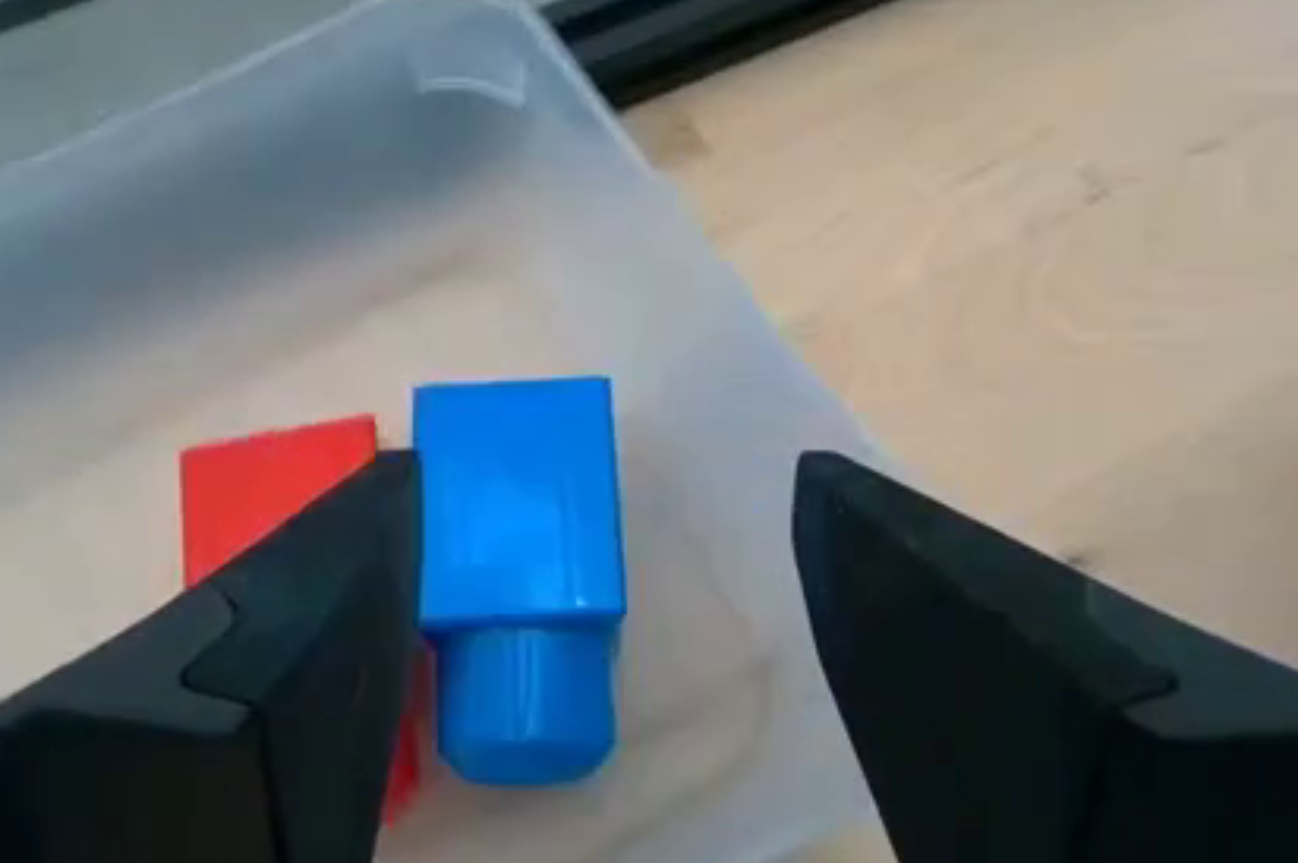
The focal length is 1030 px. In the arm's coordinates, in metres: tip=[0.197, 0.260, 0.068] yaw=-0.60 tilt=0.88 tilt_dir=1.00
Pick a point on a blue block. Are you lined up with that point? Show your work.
Blue block: pixel (518, 530)
Where the gripper would land if lowered vertically: (592, 614)
Offset right in the image ≈ -0.010 m
Offset up in the image ≈ 0.013 m
Image right, in the arm's axes = (cos(yaw), sin(yaw)) = (cos(-0.60), sin(-0.60)) = (0.825, -0.565)
Image up, in the arm's axes = (-sin(yaw), cos(yaw)) = (0.565, 0.825)
Move = offset right × image right + offset up × image up = -0.010 × (0.825, -0.565) + 0.013 × (0.565, 0.825) = (-0.001, 0.016) m
Target = tip + move = (0.197, 0.260) + (-0.001, 0.016) = (0.196, 0.276) m
Length of the move = √((-0.001)² + 0.016²) = 0.016 m
Lined up (within 0.02 m)? 0.016 < 0.02, so yes
